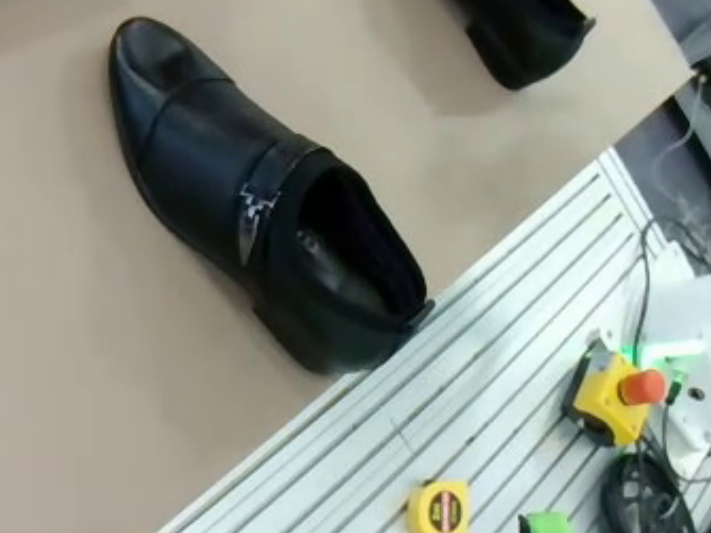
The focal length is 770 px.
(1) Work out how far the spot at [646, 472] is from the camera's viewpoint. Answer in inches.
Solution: 33.0 inches.
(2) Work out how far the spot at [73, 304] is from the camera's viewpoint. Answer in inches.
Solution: 17.2 inches.
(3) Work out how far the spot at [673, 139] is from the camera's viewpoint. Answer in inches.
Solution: 101.7 inches.
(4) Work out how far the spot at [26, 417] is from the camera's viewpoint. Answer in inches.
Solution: 15.9 inches.
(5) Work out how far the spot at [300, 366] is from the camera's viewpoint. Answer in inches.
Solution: 19.9 inches.
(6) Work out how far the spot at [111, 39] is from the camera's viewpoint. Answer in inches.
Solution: 19.6 inches.
